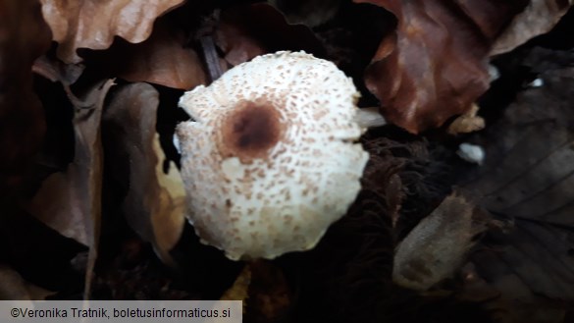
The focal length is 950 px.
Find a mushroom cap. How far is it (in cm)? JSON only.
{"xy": [271, 155], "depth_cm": 18.3}
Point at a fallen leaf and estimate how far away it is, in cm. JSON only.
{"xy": [78, 182], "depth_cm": 19.2}
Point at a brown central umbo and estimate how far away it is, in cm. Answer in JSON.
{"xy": [250, 131], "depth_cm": 18.6}
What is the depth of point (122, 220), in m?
0.200
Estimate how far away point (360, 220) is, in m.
0.201
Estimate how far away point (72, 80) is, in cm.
19.7
